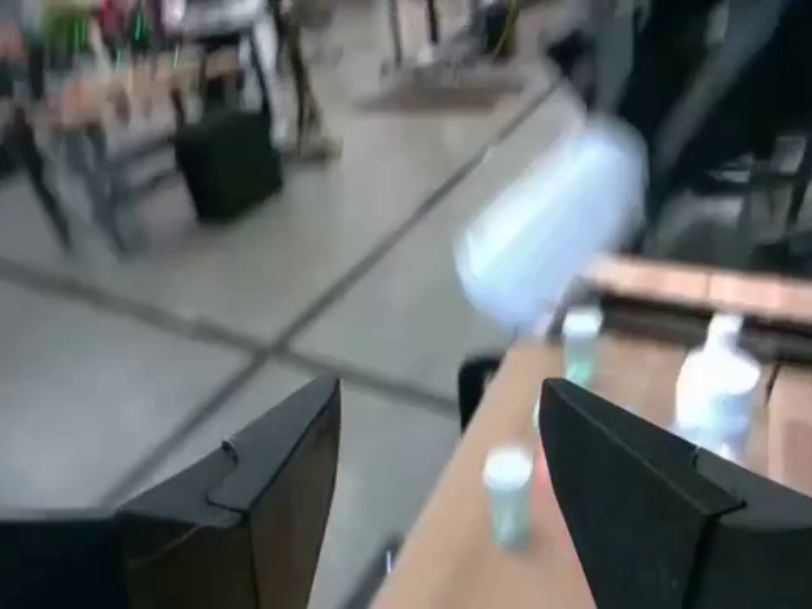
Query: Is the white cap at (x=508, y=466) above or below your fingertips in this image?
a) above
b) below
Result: b)
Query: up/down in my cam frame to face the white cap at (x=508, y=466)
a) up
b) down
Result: b)
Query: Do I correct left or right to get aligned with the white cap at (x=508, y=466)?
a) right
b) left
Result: a)
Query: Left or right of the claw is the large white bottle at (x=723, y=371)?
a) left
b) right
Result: b)
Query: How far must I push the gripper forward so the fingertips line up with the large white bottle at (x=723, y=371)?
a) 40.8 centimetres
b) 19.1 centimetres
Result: b)
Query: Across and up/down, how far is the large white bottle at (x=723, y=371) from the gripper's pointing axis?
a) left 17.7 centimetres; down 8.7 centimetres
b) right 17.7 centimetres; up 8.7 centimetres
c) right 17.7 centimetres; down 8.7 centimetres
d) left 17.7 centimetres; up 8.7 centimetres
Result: c)
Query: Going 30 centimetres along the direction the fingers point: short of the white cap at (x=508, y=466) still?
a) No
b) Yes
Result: a)
